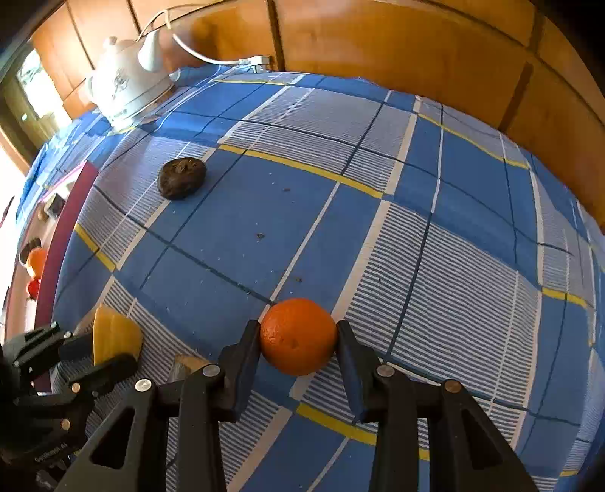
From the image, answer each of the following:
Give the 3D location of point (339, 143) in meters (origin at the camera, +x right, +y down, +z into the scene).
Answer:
(0.038, -0.111, 0.191)

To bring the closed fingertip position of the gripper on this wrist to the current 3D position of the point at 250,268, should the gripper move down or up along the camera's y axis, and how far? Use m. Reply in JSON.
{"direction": "up", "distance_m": 0.034}

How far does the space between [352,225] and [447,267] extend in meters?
0.075

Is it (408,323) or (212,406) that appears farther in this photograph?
(408,323)

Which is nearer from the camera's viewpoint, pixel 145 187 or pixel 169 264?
pixel 169 264

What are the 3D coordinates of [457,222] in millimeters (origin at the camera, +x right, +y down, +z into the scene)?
(126, -33, 151)

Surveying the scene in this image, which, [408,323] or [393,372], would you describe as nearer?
[393,372]

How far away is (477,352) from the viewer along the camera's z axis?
0.112m

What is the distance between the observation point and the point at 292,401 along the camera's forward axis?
0.372 ft

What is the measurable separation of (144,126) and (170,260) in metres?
0.246

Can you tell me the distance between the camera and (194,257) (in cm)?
15.6

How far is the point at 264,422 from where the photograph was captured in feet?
0.355

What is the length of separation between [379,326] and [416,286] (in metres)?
0.037

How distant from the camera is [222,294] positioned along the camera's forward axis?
0.470 feet

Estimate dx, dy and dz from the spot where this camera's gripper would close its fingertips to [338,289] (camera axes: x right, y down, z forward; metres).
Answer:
(0.023, -0.021, 0.010)

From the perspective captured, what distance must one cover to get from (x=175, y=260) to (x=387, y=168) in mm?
186

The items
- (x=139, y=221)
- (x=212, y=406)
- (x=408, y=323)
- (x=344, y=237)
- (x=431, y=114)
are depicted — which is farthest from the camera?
(x=431, y=114)

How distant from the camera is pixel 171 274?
15.1cm

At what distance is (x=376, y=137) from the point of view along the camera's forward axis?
0.634ft

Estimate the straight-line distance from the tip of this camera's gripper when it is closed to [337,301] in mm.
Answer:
27

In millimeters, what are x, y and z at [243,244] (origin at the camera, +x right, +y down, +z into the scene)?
(-38, -14, 157)

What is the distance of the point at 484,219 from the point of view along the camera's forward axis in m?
0.150

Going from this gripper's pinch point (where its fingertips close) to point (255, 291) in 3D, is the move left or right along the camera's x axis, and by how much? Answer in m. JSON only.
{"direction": "left", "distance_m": 0.028}

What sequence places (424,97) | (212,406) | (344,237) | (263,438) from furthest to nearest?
1. (424,97)
2. (344,237)
3. (263,438)
4. (212,406)

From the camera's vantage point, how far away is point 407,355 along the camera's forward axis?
0.119 meters

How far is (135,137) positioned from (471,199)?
0.397 m

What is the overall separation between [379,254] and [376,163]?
0.289 ft
